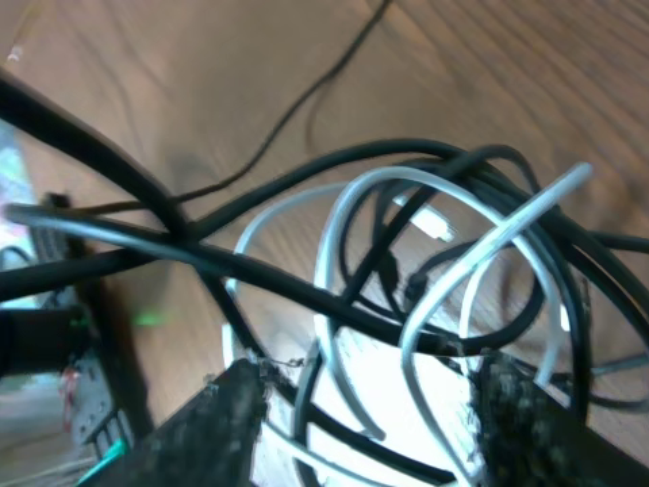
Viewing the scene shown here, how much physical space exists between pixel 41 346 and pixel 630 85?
1.666 ft

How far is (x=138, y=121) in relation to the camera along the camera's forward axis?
0.50 m

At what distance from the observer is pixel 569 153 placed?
0.24 meters

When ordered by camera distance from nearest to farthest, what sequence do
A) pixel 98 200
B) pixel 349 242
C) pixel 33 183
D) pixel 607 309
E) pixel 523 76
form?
1. pixel 607 309
2. pixel 523 76
3. pixel 349 242
4. pixel 98 200
5. pixel 33 183

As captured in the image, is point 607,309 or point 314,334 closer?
point 607,309

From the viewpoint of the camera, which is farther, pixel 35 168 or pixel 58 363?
pixel 35 168

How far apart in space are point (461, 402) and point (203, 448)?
8.54 inches

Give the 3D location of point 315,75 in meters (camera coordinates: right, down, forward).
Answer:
(-0.006, -0.138, 0.359)

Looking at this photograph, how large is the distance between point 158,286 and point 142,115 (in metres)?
0.20

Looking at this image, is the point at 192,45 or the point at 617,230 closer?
the point at 617,230

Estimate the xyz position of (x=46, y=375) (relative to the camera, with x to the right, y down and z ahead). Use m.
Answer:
(-0.265, 0.126, 0.438)

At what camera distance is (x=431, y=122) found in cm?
29.1

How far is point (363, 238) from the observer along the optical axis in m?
0.31

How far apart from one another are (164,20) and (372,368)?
44.8 centimetres

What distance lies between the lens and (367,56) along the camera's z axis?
331mm

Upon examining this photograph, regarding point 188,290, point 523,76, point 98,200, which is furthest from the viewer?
point 98,200

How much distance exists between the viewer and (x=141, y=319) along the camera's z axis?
1.468ft

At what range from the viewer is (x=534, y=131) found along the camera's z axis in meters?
0.25

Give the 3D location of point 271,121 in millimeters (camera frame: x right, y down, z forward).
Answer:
(-45, -105, 380)

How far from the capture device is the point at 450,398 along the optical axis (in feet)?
0.85

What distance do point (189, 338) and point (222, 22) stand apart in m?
0.31

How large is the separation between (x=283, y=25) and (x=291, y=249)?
20.3 cm

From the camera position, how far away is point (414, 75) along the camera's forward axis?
12.00 inches
